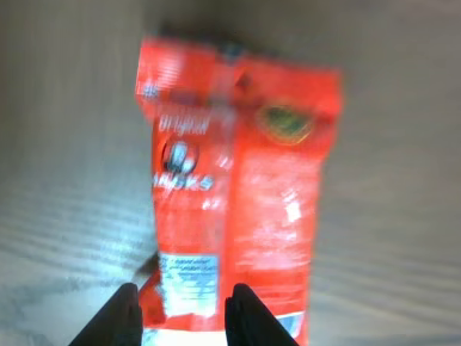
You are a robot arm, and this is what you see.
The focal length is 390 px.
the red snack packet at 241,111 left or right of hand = Right
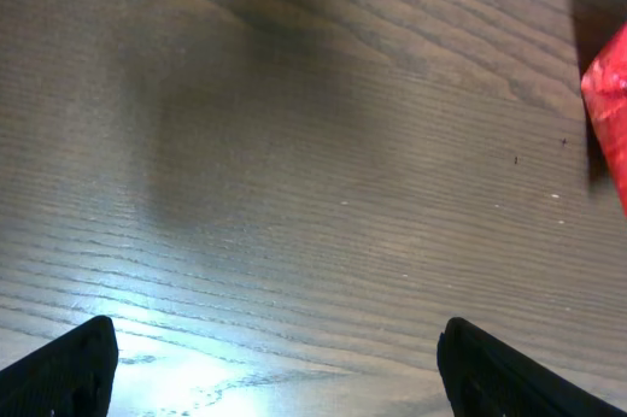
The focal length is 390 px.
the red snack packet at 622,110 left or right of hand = Right
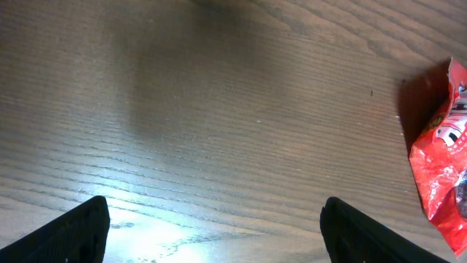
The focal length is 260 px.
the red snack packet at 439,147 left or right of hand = Right
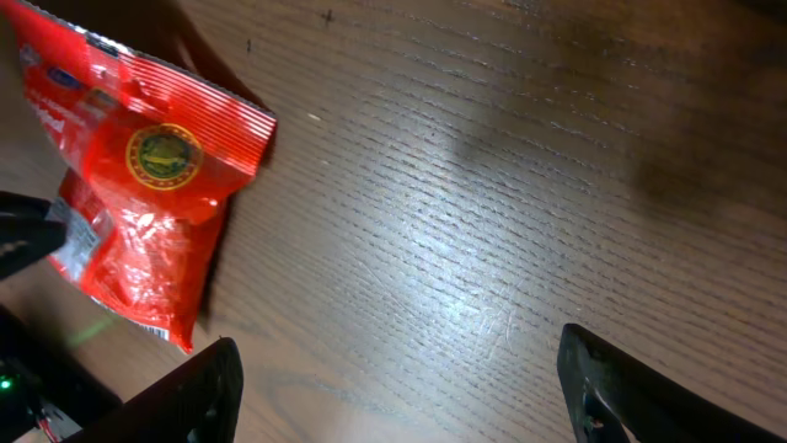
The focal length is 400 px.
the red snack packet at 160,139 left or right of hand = Left
